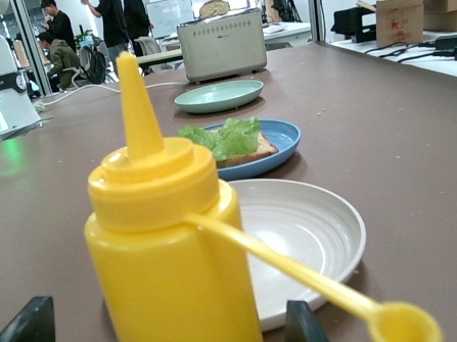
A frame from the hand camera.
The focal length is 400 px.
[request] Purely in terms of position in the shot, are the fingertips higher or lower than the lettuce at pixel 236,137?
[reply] Lower.
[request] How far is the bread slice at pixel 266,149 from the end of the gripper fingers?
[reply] Approximately 34.7 centimeters.
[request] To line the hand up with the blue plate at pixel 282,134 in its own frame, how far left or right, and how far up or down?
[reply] Right: 13.0 centimeters, then up: 5.6 centimeters.
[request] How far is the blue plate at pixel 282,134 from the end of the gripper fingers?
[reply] Approximately 42.2 centimeters.
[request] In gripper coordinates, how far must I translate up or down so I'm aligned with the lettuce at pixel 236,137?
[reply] Up: 5.4 centimeters.
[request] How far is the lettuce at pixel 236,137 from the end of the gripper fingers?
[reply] Approximately 35.1 centimeters.
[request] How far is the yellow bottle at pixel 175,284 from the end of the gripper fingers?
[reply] Approximately 6.8 centimeters.
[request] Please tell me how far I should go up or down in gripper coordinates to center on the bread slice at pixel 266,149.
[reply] Up: 3.9 centimeters.
